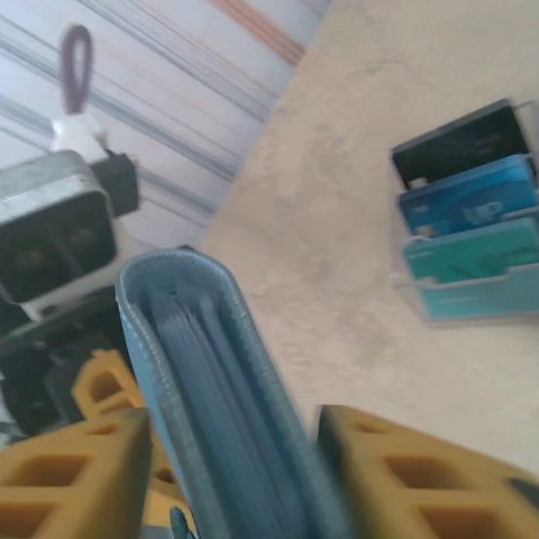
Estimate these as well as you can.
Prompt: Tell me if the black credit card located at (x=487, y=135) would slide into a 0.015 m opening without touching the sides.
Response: No

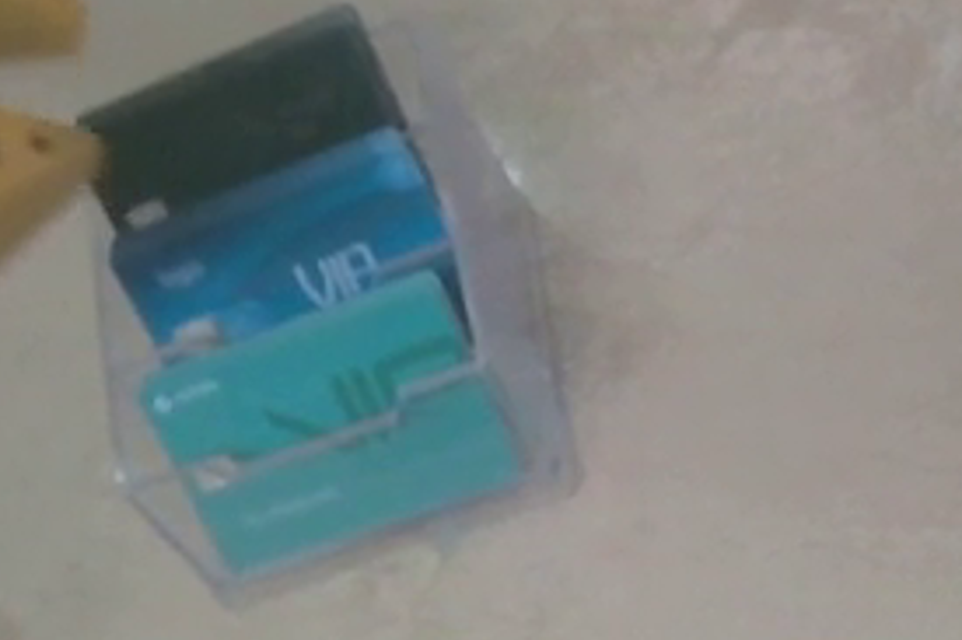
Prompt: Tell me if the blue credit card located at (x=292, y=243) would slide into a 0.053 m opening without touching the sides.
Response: Yes

